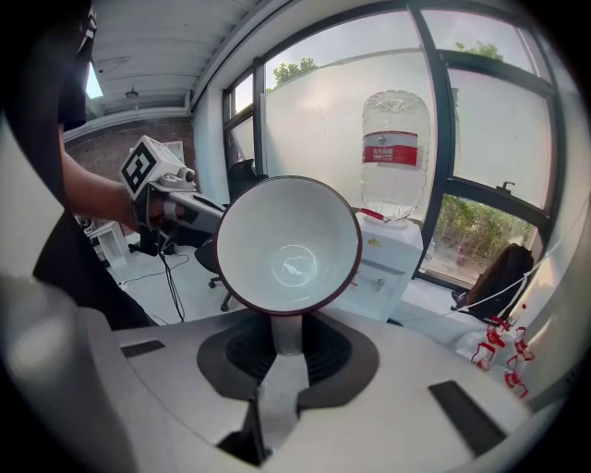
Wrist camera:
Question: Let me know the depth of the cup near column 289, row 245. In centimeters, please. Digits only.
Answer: 9.8

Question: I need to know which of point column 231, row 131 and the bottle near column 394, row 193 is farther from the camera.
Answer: point column 231, row 131

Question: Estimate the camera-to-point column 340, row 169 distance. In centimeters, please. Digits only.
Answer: 105.3

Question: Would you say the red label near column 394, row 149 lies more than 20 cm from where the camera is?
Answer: Yes.

